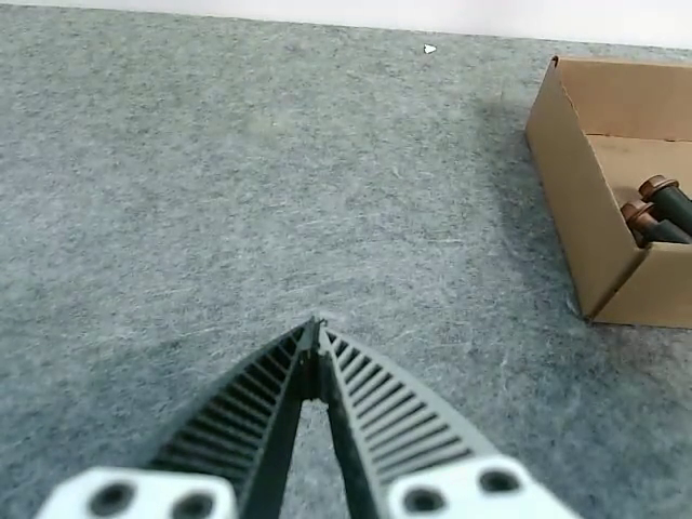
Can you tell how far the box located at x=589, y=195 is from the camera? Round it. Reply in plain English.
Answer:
That's 23 cm.
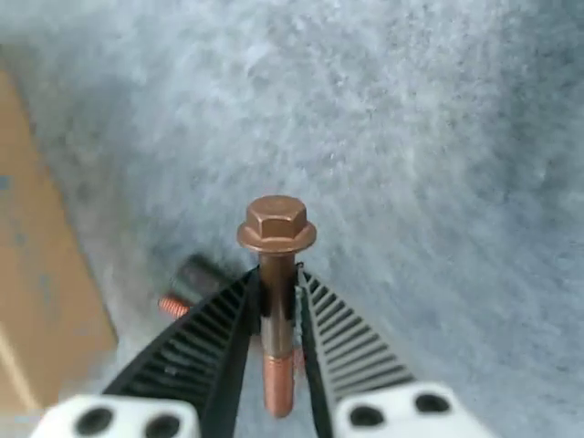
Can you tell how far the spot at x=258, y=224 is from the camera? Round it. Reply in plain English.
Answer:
That's 11 cm.
